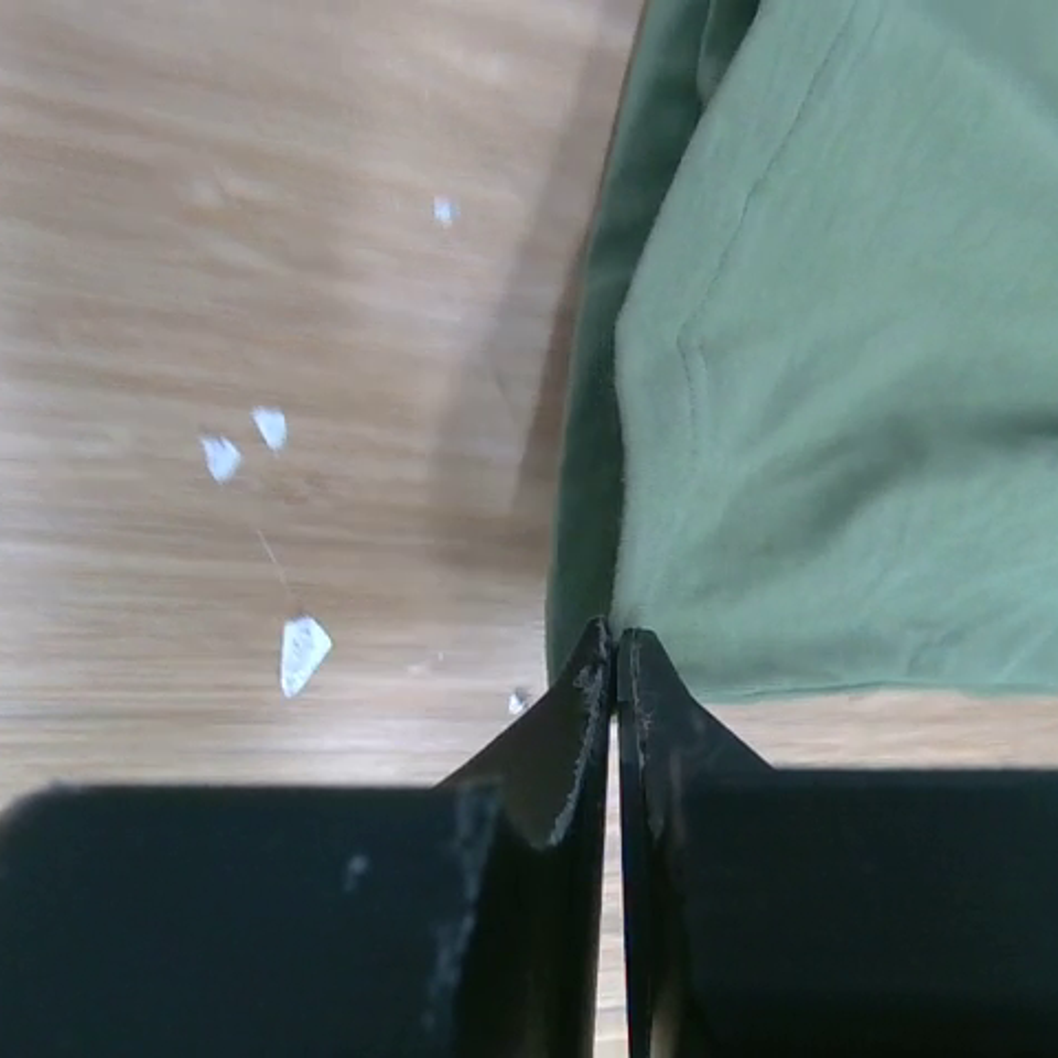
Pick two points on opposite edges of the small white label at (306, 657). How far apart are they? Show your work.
True span ≈ 1.3 cm
Endpoints: (306, 618), (306, 682)
Span in the image = 682 − 618 = 64 px
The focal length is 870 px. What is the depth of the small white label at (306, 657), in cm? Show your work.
Distance = focal length × true span ÷ span in the image = 870 × 1.3 ÷ 64 = 17.7 cm
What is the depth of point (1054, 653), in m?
0.24
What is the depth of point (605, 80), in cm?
16.6
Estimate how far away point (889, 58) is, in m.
0.18
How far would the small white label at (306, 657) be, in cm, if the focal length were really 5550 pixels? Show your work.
Distance = focal length × true span ÷ span in the image = 5550 × 1.3 ÷ 64 = 112.7 cm
